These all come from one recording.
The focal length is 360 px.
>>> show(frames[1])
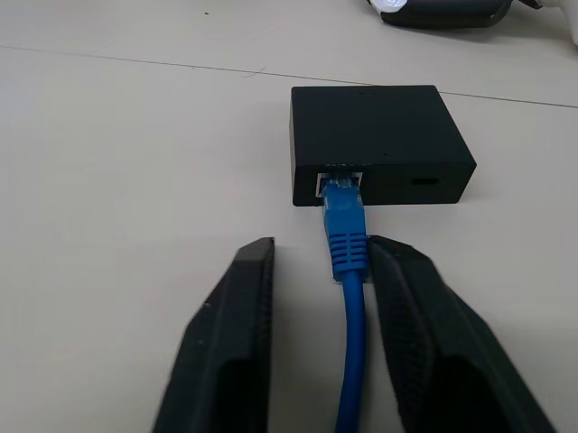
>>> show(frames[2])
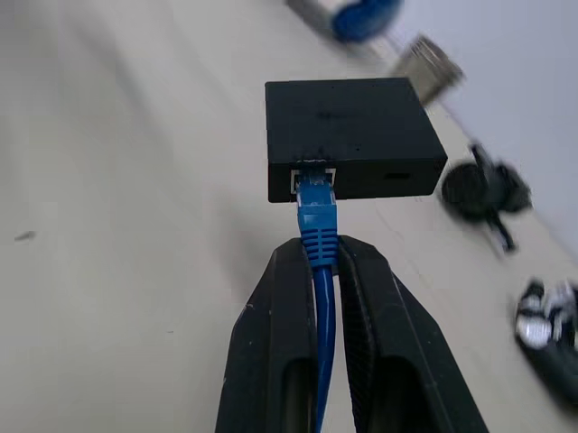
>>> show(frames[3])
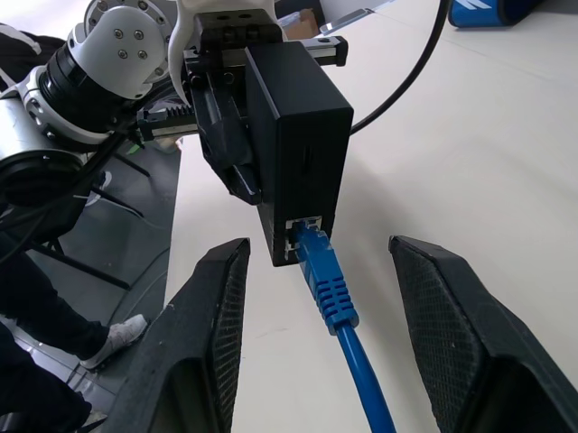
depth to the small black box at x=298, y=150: 10 cm
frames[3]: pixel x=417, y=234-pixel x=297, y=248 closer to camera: pixel x=297, y=248
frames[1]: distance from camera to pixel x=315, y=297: 10 cm
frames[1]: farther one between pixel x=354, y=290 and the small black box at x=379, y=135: the small black box at x=379, y=135
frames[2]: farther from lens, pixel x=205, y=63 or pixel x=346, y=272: pixel x=205, y=63
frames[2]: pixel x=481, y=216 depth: 36 cm
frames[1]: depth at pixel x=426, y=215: 12 cm
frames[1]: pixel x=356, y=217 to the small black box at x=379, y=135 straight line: 3 cm
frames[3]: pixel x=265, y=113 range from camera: 11 cm
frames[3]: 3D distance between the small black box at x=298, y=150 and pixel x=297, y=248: 4 cm
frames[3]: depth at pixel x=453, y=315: 7 cm
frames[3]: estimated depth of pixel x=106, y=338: 116 cm
